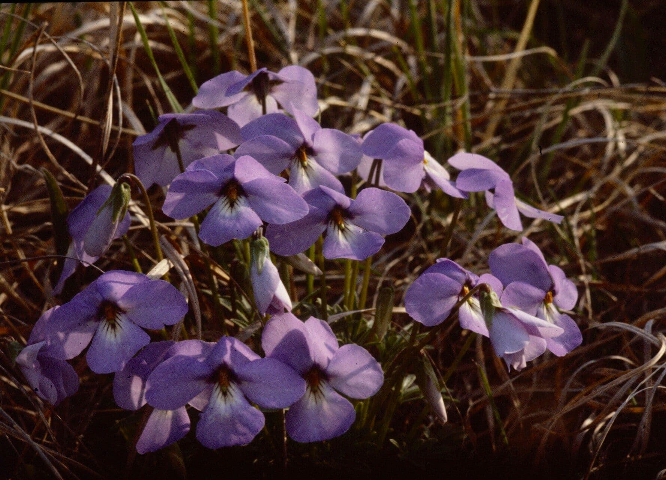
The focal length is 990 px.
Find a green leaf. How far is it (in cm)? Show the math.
Position in the image: (58, 215)
Edges: (50, 172), (63, 263)
Size in pixels = sqrt((63 - 50)**2 + (263 - 172)**2) = 92 px
True size ~ 2.2 cm
Distance from the camera = focal length * true size / size in pixels = 990 * 2.2 / 92 = 23.7 cm
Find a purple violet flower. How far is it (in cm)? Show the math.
Position in the image: (224, 390)
Edges: (147, 389), (303, 391)
Size in pixels = sqrt((303 - 147)**2 + (391 - 389)**2) = 156 px
True size ~ 3.2 cm
Distance from the camera = focal length * true size / size in pixels = 990 * 3.2 / 156 = 20.3 cm
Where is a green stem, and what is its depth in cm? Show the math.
Position in the image: (149, 215)
Edges: (132, 173), (166, 277)
Size in pixels = sqrt((166 - 132)**2 + (277 - 173)**2) = 109 px
True size ~ 2.5 cm
Distance from the camera = focal length * true size / size in pixels = 990 * 2.5 / 109 = 22.7 cm
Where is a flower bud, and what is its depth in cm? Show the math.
Position in the image: (107, 221)
Edges: (89, 255), (126, 183)
Size in pixels = sqrt((126 - 89)**2 + (255 - 183)**2) = 81 px
True size ~ 1.7 cm
Distance from the camera = focal length * true size / size in pixels = 990 * 1.7 / 81 = 20.8 cm
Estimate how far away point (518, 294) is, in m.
0.219
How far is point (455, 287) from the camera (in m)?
0.215
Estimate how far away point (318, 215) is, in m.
0.218
